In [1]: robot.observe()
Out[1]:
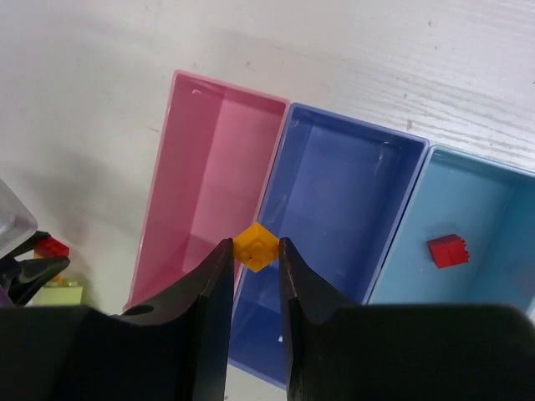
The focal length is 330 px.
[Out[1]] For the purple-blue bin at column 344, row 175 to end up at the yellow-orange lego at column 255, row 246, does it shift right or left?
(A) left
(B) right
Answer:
(A)
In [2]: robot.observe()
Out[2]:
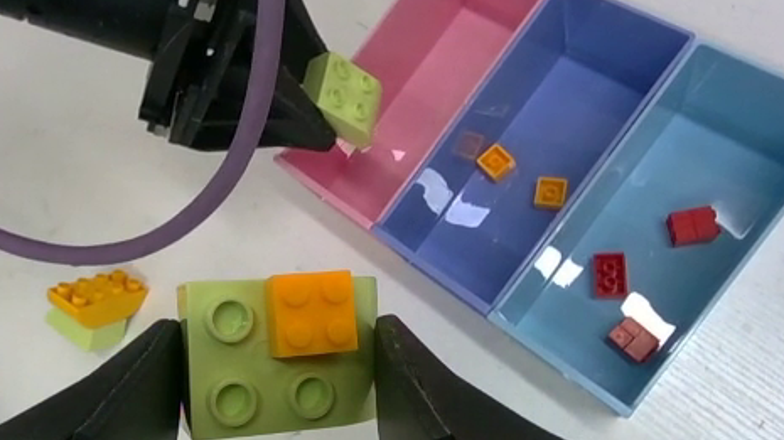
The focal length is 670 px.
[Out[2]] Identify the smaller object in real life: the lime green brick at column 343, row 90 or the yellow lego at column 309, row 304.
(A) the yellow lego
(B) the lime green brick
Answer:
(A)
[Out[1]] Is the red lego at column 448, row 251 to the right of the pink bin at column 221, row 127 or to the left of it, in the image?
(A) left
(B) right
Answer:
(B)
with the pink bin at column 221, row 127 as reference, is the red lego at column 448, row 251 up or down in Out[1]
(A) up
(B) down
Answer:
(B)
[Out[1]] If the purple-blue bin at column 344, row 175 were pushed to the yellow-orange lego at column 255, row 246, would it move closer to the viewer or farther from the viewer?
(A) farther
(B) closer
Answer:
(B)
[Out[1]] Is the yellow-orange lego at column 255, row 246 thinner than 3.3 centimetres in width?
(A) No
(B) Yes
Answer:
(B)
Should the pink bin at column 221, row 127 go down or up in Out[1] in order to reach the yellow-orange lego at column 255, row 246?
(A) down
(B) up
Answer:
(A)
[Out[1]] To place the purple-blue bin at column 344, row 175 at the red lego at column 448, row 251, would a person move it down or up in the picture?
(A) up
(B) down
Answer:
(B)
